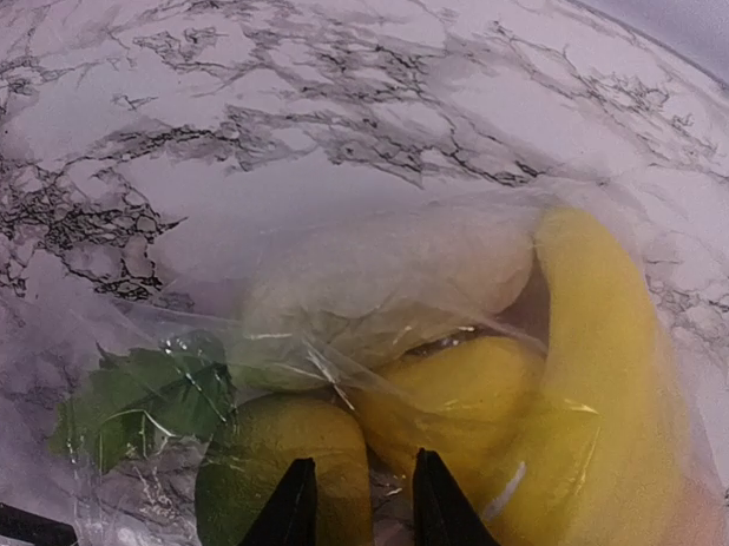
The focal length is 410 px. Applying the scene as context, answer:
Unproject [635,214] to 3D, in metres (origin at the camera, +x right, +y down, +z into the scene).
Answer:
(0.158, -0.034, 0.199)

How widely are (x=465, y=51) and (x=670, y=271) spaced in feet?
0.60

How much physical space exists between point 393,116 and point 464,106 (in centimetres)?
4.2

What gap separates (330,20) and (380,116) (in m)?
0.09

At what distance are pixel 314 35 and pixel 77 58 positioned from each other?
0.18 meters

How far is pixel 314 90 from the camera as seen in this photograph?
21.2cm

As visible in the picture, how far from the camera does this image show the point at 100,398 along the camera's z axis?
156 millimetres

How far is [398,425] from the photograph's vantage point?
12.9cm

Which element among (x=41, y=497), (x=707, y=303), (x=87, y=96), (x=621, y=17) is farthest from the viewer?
(x=621, y=17)

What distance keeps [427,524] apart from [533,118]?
216 millimetres

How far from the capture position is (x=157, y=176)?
0.19 m

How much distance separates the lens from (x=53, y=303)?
0.17m

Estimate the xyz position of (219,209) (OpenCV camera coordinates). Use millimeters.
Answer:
(-71, -31, 190)

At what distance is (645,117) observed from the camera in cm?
22.2

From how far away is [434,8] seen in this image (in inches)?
9.38

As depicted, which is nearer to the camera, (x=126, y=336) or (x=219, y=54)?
(x=126, y=336)

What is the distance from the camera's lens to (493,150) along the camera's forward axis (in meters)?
0.20

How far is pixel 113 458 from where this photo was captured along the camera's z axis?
0.15 meters

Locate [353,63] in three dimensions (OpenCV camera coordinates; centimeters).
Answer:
(-0.6, -12.4, 21.9)

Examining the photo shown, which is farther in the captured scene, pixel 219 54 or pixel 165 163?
pixel 219 54

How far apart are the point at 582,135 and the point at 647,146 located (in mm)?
54

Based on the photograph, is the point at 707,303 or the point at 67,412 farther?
the point at 707,303

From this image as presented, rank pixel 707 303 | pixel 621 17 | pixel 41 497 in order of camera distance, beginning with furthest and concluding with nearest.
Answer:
pixel 621 17 > pixel 707 303 > pixel 41 497
